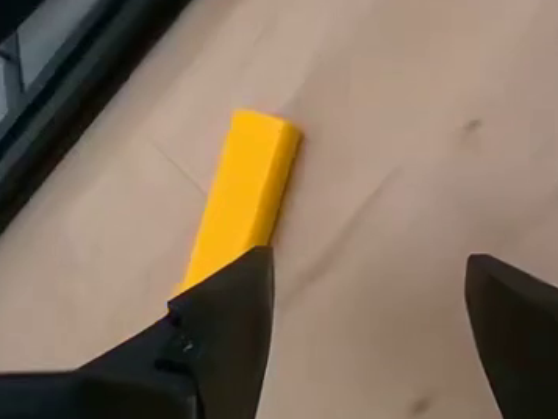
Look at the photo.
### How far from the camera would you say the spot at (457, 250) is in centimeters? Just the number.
17.2

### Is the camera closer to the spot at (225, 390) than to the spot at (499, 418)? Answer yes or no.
yes

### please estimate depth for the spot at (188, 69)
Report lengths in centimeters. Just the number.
21.7

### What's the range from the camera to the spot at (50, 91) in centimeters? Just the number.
21.8

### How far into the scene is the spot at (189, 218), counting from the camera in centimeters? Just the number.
20.9

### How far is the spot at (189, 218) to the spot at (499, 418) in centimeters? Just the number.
13.5

